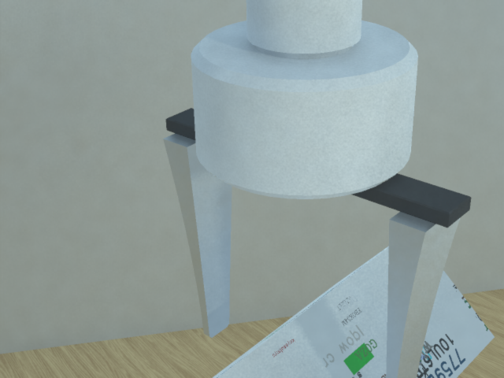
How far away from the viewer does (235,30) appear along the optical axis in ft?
1.04

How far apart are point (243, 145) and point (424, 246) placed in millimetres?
71

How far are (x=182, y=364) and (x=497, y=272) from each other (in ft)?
4.89

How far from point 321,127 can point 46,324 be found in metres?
2.65

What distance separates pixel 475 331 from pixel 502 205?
3134 millimetres

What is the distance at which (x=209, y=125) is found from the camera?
291 millimetres

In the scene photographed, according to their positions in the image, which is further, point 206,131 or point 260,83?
point 206,131

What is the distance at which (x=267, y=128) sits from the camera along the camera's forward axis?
274 millimetres

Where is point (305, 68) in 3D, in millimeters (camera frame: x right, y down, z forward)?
(18, -40, 276)

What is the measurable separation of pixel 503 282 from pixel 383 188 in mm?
3380

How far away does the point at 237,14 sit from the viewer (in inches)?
110.53

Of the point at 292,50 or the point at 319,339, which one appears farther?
the point at 319,339

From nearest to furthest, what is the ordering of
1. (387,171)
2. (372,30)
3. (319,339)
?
(387,171) < (372,30) < (319,339)

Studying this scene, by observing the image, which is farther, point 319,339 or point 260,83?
point 319,339

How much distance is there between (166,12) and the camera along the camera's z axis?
271.5cm

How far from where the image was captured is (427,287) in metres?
0.30

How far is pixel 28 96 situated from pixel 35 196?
0.32 meters

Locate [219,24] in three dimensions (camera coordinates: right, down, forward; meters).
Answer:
(-0.110, -0.557, 2.790)

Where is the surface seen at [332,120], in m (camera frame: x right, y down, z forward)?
(0.026, -0.022, 0.271)

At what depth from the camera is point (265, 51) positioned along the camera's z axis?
0.29m

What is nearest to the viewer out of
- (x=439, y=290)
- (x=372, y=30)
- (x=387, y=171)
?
(x=387, y=171)

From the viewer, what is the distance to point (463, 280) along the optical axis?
134.24 inches

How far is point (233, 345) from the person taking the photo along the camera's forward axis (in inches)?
112.40
